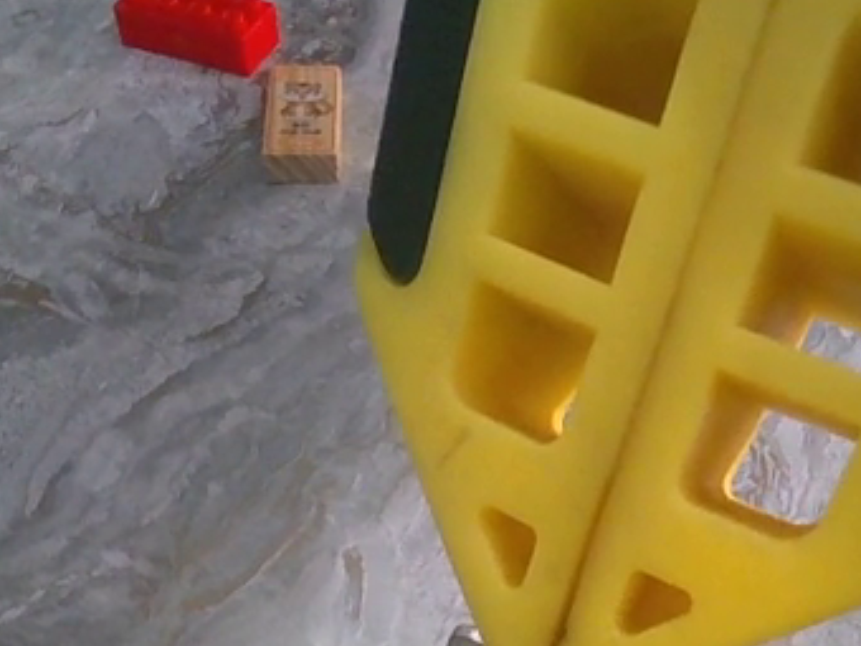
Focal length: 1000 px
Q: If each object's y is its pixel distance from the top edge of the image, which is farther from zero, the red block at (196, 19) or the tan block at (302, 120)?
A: the tan block
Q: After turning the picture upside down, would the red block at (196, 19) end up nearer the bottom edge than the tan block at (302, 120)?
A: yes
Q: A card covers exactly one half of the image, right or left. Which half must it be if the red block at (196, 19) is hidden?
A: left
